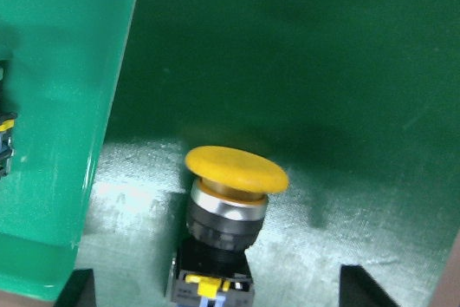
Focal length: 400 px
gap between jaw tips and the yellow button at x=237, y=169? About 4.6 centimeters
